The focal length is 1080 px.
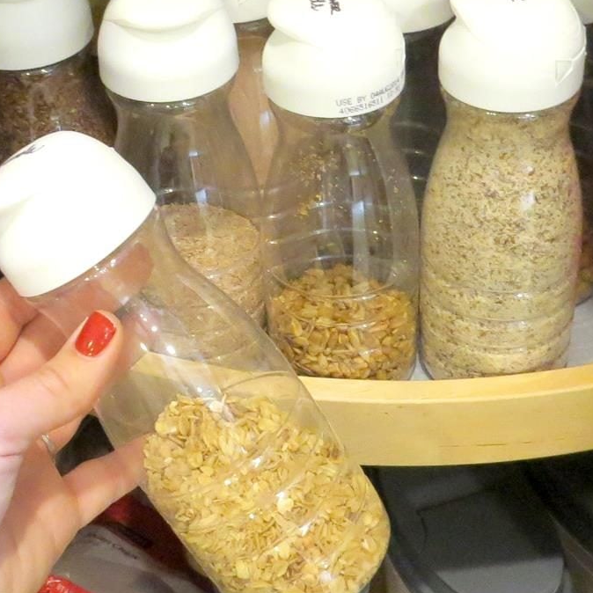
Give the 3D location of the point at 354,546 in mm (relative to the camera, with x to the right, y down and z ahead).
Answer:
(30, 131, 568)

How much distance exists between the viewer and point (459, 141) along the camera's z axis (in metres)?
0.54

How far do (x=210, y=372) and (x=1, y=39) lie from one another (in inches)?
8.1

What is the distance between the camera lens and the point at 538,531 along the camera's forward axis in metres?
0.76

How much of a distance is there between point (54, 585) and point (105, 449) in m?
0.11

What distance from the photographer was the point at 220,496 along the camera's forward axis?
21.6 inches

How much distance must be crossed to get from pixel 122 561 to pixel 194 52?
487 millimetres

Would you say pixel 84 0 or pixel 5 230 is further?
pixel 84 0

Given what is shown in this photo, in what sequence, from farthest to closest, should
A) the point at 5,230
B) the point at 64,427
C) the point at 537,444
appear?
1. the point at 64,427
2. the point at 537,444
3. the point at 5,230

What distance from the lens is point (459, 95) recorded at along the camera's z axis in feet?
1.64

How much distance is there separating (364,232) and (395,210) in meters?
0.02

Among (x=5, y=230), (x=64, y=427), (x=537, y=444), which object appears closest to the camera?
(x=5, y=230)

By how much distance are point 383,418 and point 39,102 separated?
27 centimetres

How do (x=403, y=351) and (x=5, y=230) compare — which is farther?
(x=403, y=351)

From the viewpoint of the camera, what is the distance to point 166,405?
574 millimetres

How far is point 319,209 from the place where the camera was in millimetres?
626

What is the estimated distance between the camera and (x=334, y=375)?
1.94 ft

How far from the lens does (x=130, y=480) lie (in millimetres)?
675

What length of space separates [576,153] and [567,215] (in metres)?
0.13

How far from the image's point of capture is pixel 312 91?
49cm

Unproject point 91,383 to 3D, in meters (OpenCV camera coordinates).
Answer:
(-0.09, 0.04, 0.49)

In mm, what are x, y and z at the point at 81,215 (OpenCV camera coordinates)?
(-90, -34, 457)
